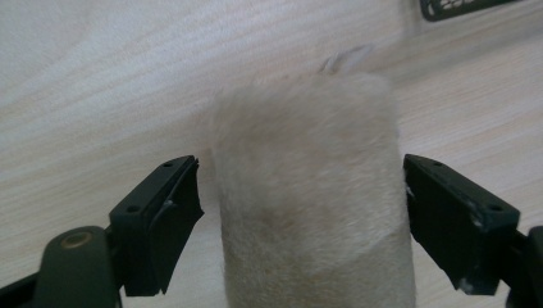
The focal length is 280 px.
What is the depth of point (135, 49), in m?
0.11
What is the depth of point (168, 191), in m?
0.08
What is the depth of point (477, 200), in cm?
6.7
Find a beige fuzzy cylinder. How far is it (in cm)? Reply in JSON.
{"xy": [307, 193], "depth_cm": 6.8}
